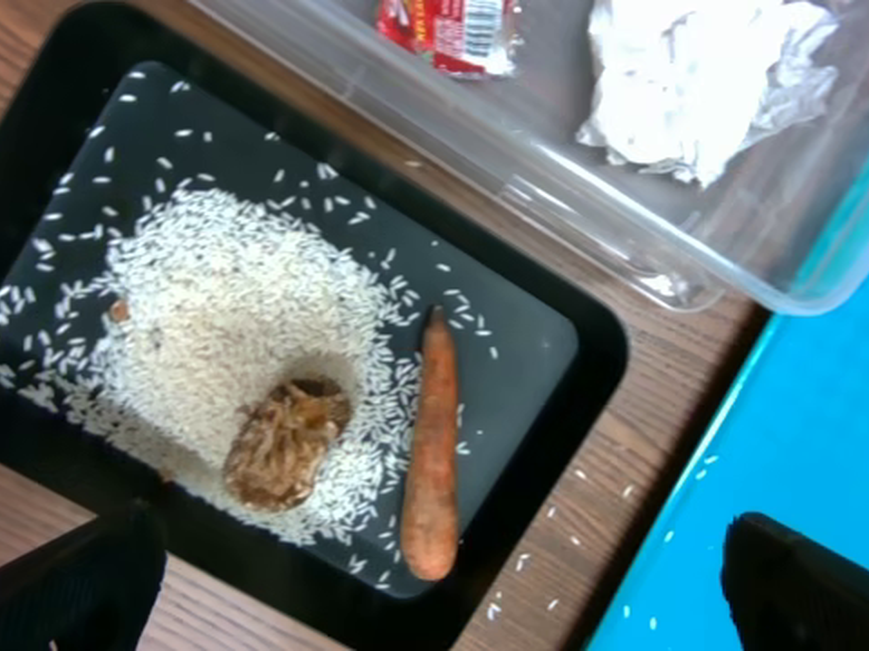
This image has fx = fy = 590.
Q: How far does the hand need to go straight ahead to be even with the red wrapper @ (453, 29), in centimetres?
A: The red wrapper @ (453, 29) is 22.6 centimetres ahead.
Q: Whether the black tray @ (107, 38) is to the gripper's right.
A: No.
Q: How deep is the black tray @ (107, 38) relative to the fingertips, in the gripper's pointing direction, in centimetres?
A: Estimated 21.1 centimetres.
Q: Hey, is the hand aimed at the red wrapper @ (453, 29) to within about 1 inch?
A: No.
